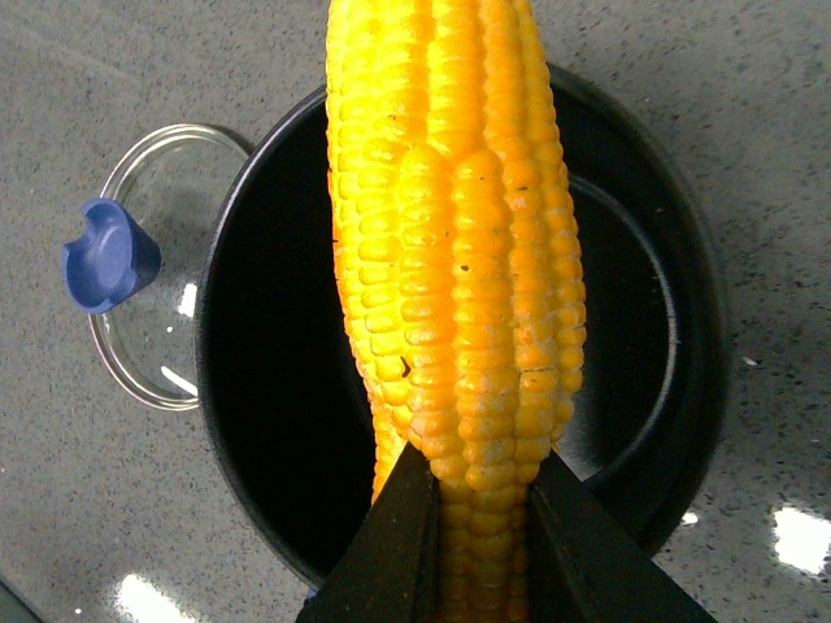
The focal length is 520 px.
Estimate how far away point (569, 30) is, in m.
0.206
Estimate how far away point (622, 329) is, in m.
0.194
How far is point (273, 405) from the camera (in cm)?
19.9
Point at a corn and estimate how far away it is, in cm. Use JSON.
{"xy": [460, 273], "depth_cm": 8.0}
